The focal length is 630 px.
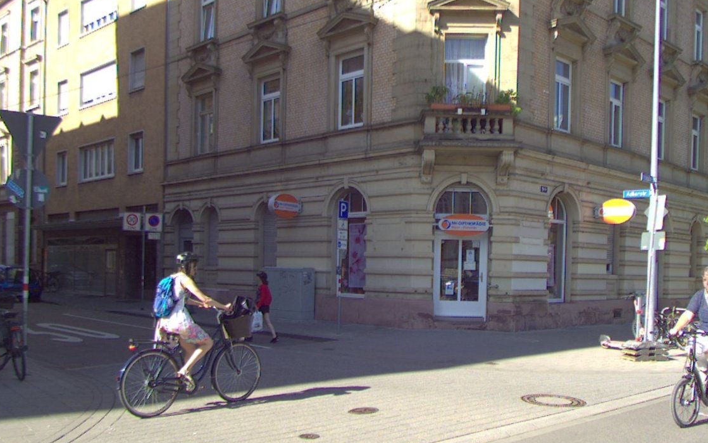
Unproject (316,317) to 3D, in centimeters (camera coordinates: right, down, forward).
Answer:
(-111, 270, 1822)

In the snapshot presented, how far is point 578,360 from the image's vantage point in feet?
36.8

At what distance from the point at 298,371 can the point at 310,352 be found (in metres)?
2.46

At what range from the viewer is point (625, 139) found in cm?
2021

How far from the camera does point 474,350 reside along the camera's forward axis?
12122 millimetres

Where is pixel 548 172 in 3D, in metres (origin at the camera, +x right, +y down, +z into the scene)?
(5.28, -1.27, 17.14)

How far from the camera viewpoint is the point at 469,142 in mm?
15434

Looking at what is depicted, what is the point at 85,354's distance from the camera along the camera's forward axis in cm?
1122

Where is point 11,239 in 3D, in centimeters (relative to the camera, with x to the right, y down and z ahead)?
(-1820, 95, 3348)

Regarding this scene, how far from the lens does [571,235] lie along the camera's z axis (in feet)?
60.1

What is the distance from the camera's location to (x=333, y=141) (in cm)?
1837

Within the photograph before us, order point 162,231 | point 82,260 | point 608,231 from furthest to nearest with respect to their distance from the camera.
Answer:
point 82,260
point 162,231
point 608,231

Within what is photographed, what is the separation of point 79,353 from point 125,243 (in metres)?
15.2

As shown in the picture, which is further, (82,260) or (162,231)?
(82,260)

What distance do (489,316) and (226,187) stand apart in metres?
10.1

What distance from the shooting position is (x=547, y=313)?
55.2ft

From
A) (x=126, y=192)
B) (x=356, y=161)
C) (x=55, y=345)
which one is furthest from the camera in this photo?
(x=126, y=192)

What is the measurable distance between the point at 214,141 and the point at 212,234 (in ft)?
10.4

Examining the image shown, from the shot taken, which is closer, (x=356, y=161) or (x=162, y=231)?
(x=356, y=161)

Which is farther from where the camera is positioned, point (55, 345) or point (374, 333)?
point (374, 333)

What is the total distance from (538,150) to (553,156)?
2.33 ft

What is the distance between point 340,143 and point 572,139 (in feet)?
21.5

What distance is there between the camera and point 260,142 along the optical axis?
20.3 m
